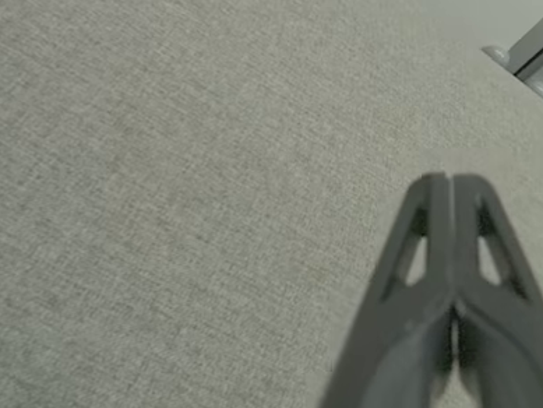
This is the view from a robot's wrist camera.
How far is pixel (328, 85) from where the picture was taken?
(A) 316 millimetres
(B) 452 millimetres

(A)

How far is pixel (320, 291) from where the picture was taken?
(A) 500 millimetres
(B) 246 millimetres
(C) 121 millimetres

(B)

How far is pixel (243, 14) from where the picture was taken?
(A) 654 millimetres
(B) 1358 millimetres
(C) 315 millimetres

(C)

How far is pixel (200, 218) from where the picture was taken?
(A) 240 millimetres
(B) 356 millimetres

(A)

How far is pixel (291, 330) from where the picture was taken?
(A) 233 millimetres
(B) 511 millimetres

(A)

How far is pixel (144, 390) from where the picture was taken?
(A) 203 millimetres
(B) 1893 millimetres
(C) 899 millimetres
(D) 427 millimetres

(A)

